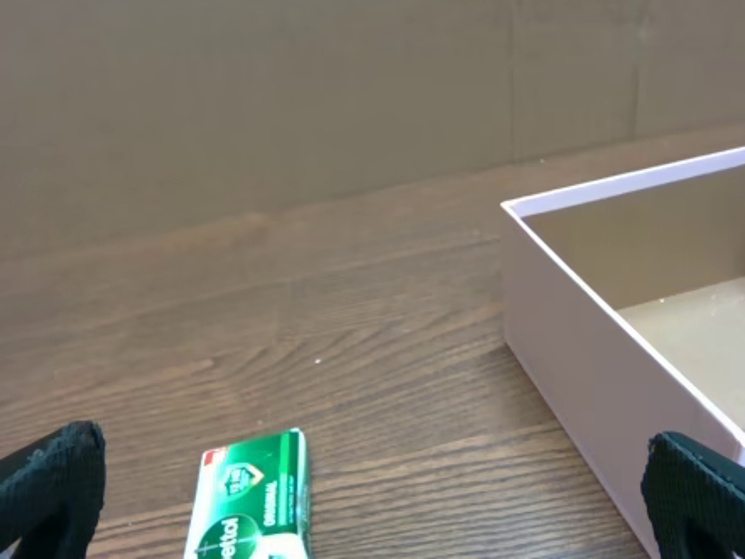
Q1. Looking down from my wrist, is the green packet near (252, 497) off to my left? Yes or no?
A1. Yes

